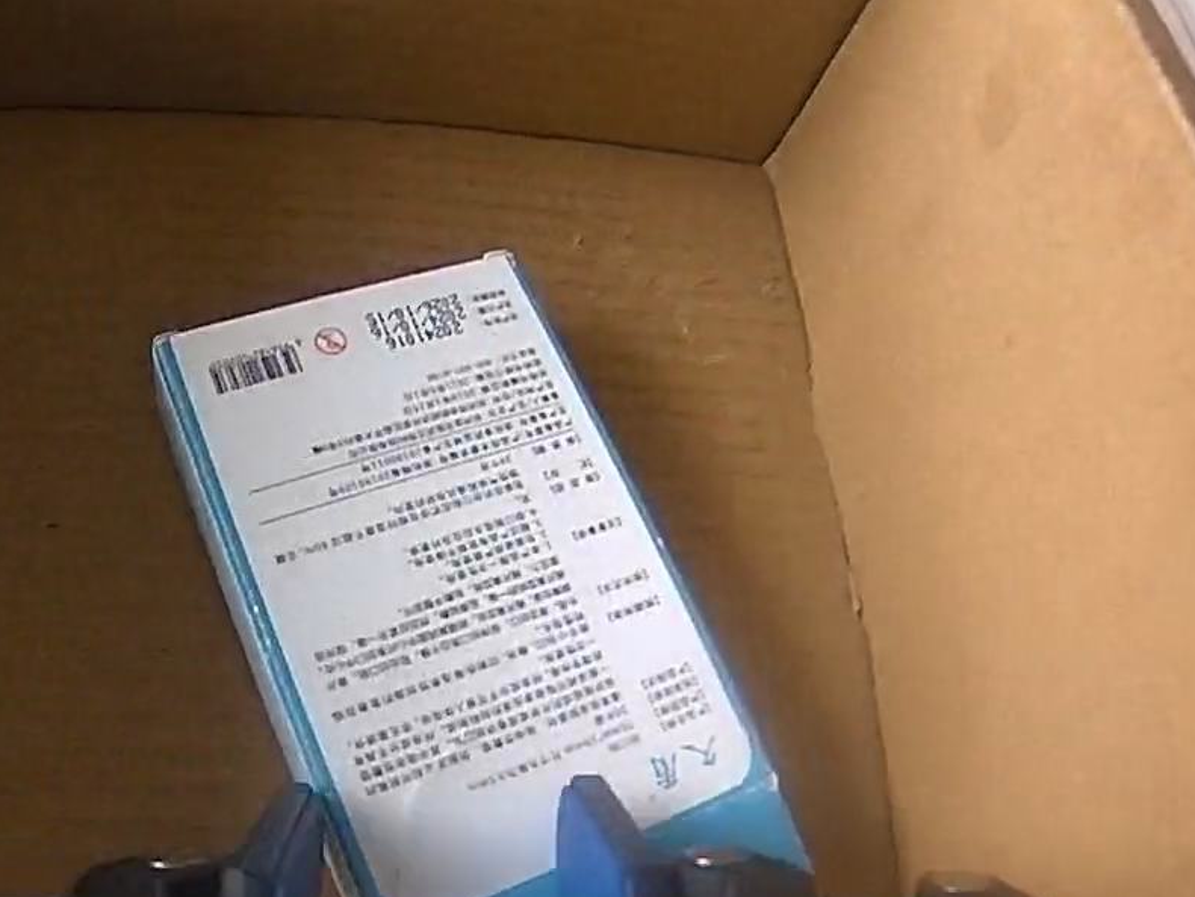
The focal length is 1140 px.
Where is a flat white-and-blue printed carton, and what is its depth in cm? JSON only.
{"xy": [459, 602], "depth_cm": 17.0}
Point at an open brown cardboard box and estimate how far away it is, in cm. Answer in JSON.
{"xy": [1003, 360], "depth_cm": 17.6}
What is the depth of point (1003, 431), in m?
0.175
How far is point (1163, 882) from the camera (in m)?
0.131
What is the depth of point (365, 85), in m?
0.240
